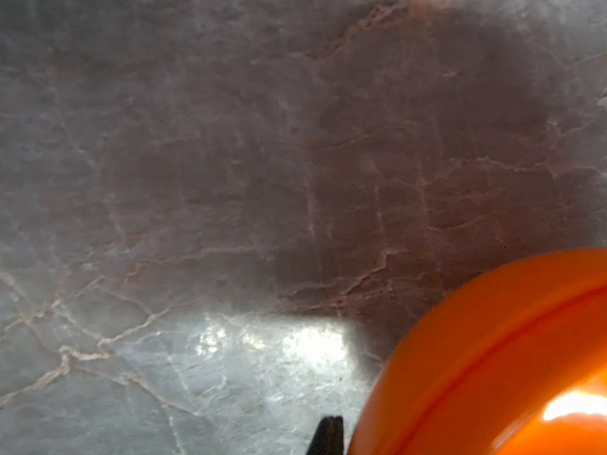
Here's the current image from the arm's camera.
[request] If I'm looking through this camera, how far away is the counter at x=185, y=178? Round it.
[reply] 5 inches.
[request] Depth reading at pixel x=23, y=87?
a: 10 inches b: 5 inches
[reply] b: 5 inches
[request] How far is pixel x=523, y=142 from me, looking through this camera?
a: 9 inches b: 40 inches c: 4 inches d: 19 inches
[reply] c: 4 inches
[request] distance from camera to pixel x=171, y=223?
a: 5 inches b: 9 inches c: 2 inches d: 19 inches
[reply] a: 5 inches
[request] Guess how far pixel x=46, y=219 is from the lens.
a: 3 inches b: 5 inches
[reply] b: 5 inches
[request] Length of the straight line joining pixel x=523, y=142 and the counter at x=185, y=178?
a: 14 inches b: 4 inches c: 7 inches d: 2 inches
[reply] b: 4 inches
